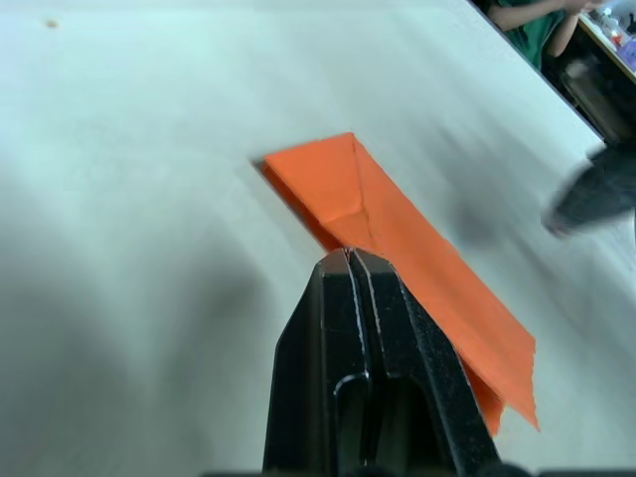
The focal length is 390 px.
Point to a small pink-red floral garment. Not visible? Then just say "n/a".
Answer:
n/a
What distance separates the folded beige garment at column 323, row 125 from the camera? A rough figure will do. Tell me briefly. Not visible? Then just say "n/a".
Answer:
n/a
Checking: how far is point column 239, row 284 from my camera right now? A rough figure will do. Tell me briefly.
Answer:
Looks like 12 centimetres.
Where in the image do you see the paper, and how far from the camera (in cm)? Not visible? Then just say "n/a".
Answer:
column 343, row 189, 16 centimetres
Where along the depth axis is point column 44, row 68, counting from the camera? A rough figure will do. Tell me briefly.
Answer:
Looks like 12 centimetres.
